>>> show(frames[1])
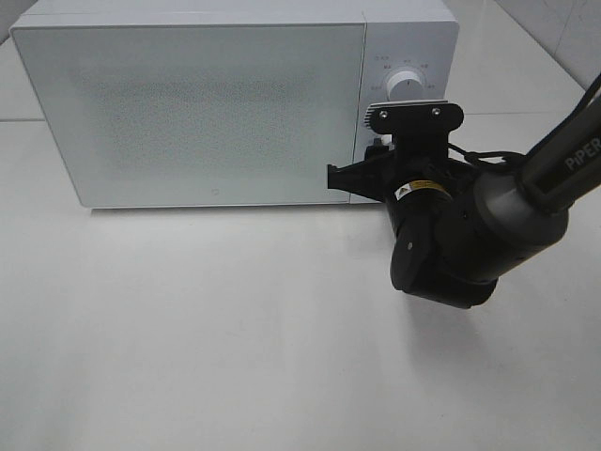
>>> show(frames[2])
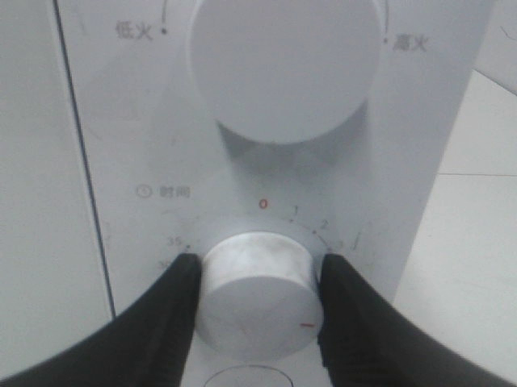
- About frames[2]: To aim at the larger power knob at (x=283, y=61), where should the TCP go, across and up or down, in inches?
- Right by 0.1 inches, up by 2.6 inches.
